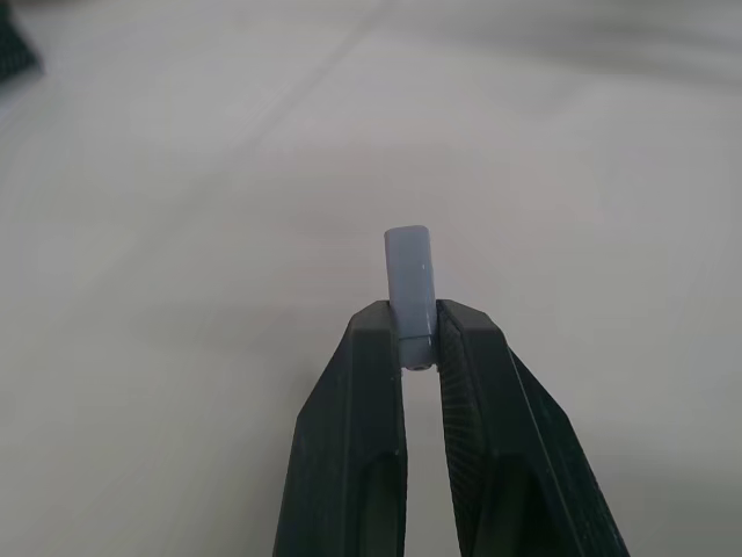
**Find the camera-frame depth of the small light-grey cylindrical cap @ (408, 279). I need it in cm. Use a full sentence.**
The small light-grey cylindrical cap @ (408, 279) is at a depth of 9.4 centimeters.

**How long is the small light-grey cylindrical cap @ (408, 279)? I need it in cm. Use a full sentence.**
The span of the small light-grey cylindrical cap @ (408, 279) along its longest direction is 3.0 centimeters.

